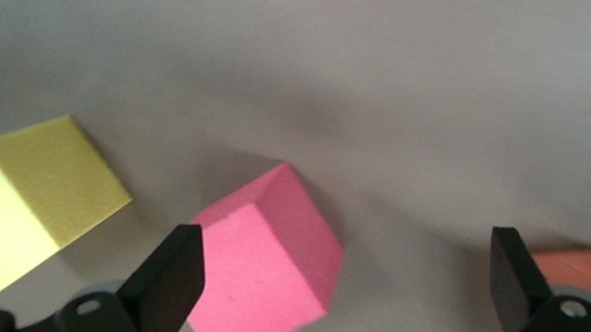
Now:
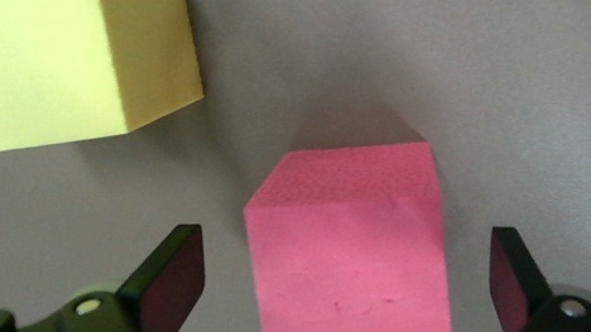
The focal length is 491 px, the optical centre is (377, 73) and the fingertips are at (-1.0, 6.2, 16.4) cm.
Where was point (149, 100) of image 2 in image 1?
[75, 221]
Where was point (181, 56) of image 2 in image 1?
[98, 181]
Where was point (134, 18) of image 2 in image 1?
[42, 177]
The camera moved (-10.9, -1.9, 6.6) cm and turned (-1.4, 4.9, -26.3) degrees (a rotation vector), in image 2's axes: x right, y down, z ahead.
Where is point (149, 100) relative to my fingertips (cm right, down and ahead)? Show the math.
Same point in image 1: (75, 221)
Lens distortion: small
Corrected for the turn = (75, 221) rotated by (1.4, -4.9, 26.3) degrees = (-19, 50)
Parallax in x = -19 - 149 = -168 px
Pixels from centre = -19 - 377 = -396 px
Depth = (focal length * move right - pixels from centre * move ahead) / parallax = (491 * (-10.9) - (-396) * 6.6) / (-168) = (-5351.9 - (-2613.6)) / (-168) = -2738.3 / (-168) = 16.3 cm
Right of the camera = (x - centre x) * depth / focal length = (149 - 377) * 16.3 / 491 = -7.6 cm
Down from the camera = (y - centre y) * depth / focal length = (100 - 73) * 16.3 / 491 = 0.9 cm
From the fingertips = (right, down, depth) - fingertips = (-7.6, 0.9, 16.3) - (-1.0, 6.2, 16.4) = (-6.6, -5.3, -0.1) cm
Between the fingers? no
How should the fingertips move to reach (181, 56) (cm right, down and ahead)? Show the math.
Same point in image 1: (98, 181)
Lens distortion: small
Corrected for the turn = (98, 181) rotated by (1.4, -4.9, 26.3) degrees = (23, 23)
Parallax in x = 23 - 181 = -158 px
Pixels from centre = 23 - 377 = -354 px
Depth = (focal length * move right - pixels from centre * move ahead) / parallax = (491 * (-10.9) - (-354) * 6.6) / (-158) = (-5351.9 - (-2336.4)) / (-158) = -3015.5 / (-158) = 19.1 cm
Right of the camera = (x - centre x) * depth / focal length = (181 - 377) * 19.1 / 491 = -7.6 cm
Down from the camera = (y - centre y) * depth / focal length = (56 - 73) * 19.1 / 491 = -0.7 cm
From the fingertips = (right, down, depth) - fingertips = (-7.6, -0.7, 19.1) - (-1.0, 6.2, 16.4) = (-6.6, -6.9, 2.7) cm
Between the fingers? no
